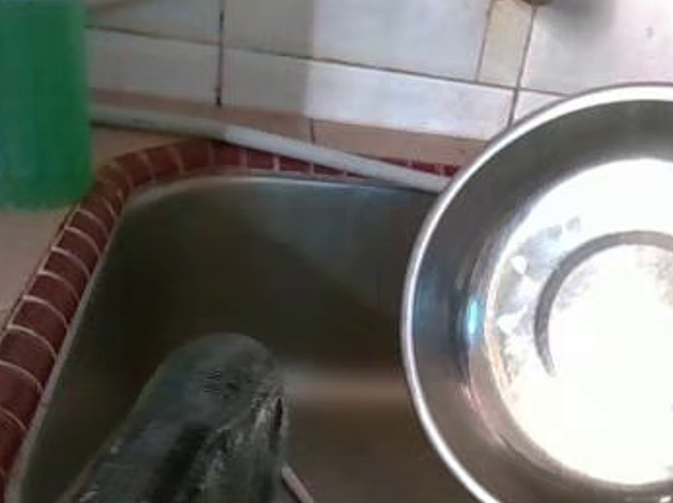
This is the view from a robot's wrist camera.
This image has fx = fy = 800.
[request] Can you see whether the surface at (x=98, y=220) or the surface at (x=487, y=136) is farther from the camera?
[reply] surface at (x=487, y=136)
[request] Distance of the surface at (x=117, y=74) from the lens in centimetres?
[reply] 49.5
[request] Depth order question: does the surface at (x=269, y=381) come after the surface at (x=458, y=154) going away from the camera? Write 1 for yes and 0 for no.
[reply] 0
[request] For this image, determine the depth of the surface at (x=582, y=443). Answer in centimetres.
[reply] 27.2
